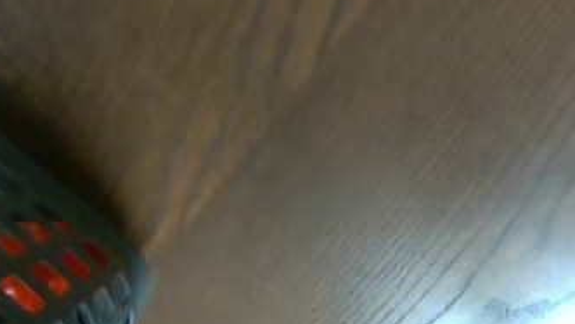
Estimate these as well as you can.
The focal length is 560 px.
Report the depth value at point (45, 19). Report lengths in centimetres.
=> around 38.5 centimetres
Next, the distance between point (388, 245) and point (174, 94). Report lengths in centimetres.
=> around 16.7 centimetres
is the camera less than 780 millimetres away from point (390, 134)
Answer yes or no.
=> yes
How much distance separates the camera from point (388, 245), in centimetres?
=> around 35.6 centimetres
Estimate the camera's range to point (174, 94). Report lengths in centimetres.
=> around 37.3 centimetres
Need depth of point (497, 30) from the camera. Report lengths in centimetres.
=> around 31.4 centimetres
